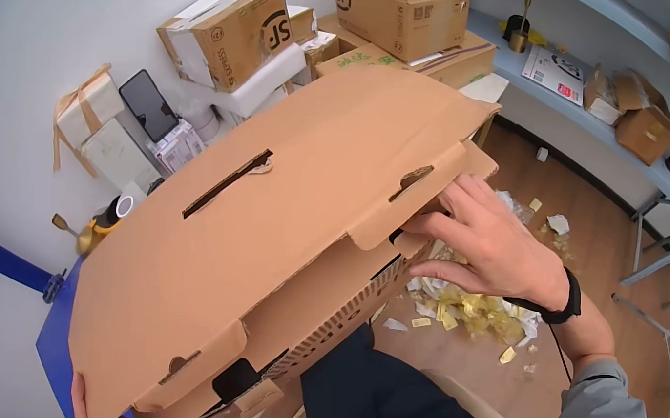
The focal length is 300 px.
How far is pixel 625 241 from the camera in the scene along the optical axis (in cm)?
93.3

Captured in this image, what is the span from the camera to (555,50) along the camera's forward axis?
0.886 metres

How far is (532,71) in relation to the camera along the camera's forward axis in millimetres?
798

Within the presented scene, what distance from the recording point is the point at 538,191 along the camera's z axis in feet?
4.377

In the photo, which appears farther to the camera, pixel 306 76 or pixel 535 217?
pixel 535 217

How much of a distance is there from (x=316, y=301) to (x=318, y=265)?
3.4 cm

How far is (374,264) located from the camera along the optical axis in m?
0.282

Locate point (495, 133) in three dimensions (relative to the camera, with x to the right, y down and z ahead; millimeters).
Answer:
(895, -451, 1500)

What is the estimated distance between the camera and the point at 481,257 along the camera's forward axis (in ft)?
0.756

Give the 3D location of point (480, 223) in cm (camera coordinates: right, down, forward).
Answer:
(12.5, 1.1, 23.7)

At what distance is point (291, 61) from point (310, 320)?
1.768ft

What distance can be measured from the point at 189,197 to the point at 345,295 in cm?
18.9

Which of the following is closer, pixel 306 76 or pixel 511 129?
pixel 306 76

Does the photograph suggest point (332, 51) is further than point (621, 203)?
No

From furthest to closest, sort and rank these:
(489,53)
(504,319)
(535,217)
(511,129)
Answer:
(511,129) → (535,217) → (504,319) → (489,53)

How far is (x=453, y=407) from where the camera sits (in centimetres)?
45.9

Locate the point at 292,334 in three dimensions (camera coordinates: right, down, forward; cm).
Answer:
(-4.0, 11.2, 25.3)

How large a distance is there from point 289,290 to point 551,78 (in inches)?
42.51

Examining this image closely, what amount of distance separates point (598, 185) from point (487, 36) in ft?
3.155

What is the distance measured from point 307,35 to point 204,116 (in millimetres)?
320

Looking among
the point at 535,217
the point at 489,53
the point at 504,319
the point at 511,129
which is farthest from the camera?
the point at 511,129

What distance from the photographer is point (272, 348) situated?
25.0 centimetres

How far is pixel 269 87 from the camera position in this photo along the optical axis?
1.934 ft
